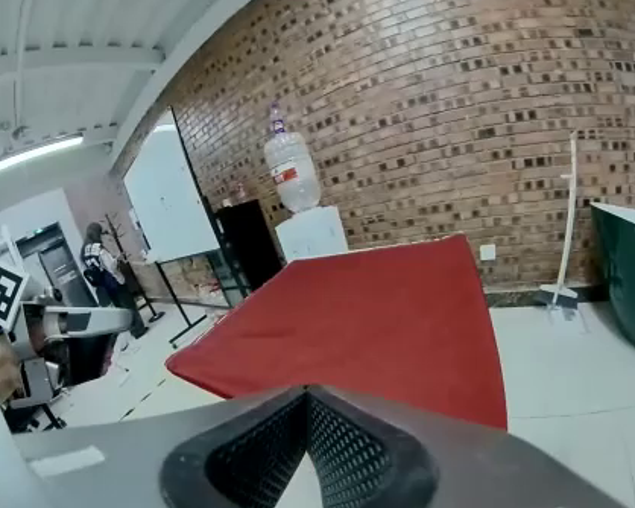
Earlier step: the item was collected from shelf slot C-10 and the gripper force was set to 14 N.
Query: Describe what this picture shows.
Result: A wide-angle view from a gripper shows a table with a red cover in a room with a brick wall, a whiteboard, a large water bottle and a person in the background.
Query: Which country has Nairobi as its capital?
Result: Kenya
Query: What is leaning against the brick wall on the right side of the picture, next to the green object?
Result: A long-handled white broom or dustpan
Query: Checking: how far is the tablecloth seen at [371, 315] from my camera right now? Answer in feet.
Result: 1.4
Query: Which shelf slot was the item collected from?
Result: The item was collected from shelf slot C-10.
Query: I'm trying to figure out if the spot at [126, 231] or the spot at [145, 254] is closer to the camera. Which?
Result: spot at [145, 254]
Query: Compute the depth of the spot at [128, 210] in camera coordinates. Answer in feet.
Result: 9.7
